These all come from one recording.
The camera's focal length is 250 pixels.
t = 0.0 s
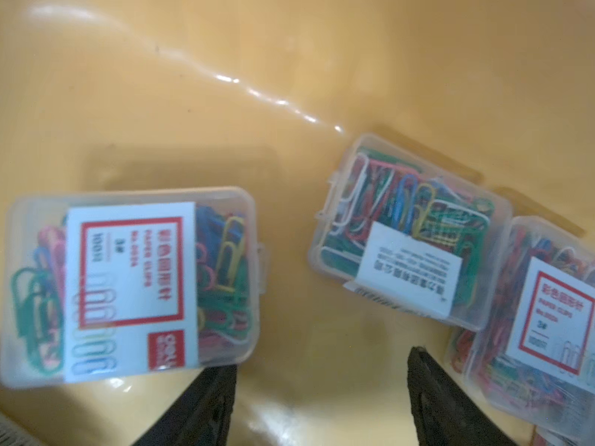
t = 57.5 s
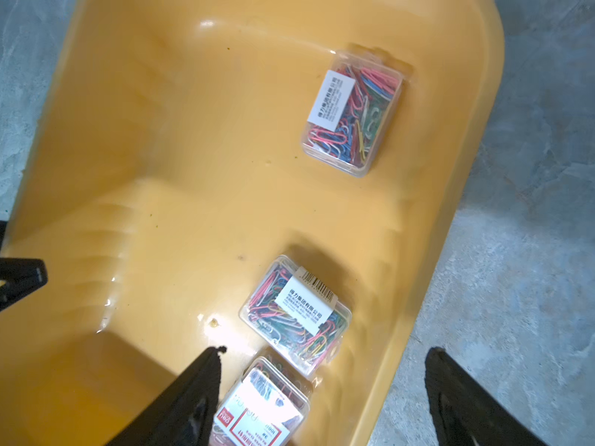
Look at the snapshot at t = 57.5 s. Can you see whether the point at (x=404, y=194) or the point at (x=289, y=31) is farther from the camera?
the point at (x=289, y=31)
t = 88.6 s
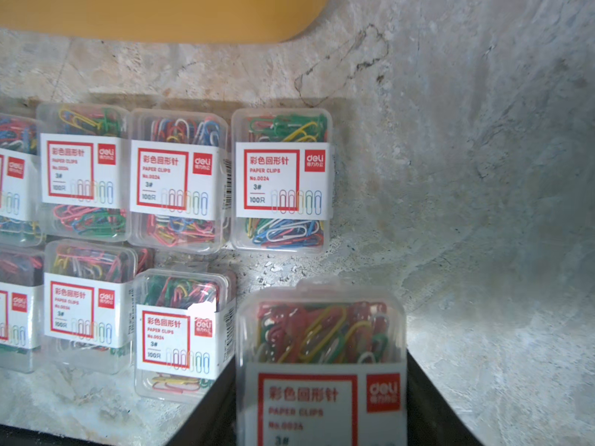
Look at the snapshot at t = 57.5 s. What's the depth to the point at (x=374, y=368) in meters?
0.127 m
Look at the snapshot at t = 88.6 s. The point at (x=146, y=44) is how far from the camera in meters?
0.162 m
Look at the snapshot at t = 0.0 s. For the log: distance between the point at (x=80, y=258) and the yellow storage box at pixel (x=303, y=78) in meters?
0.089 m
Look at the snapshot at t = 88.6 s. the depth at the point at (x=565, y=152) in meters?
0.125 m
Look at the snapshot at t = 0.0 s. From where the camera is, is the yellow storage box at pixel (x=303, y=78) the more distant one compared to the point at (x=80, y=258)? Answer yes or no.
yes
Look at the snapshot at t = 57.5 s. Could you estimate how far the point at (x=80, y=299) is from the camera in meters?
0.244 m
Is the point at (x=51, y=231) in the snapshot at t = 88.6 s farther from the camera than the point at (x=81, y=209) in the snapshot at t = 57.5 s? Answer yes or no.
no
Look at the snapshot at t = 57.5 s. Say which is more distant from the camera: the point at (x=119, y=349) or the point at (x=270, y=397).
the point at (x=119, y=349)
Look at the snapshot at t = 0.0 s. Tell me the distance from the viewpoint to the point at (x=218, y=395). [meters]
0.082 m
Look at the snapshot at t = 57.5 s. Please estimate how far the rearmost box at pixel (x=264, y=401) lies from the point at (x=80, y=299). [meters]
0.189 m
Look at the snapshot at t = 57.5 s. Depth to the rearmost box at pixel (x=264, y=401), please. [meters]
0.189 m
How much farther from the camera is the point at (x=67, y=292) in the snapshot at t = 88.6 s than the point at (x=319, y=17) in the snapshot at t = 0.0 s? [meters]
0.083 m
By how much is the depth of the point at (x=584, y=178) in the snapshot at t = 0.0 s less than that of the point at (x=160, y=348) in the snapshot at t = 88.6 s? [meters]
0.067 m
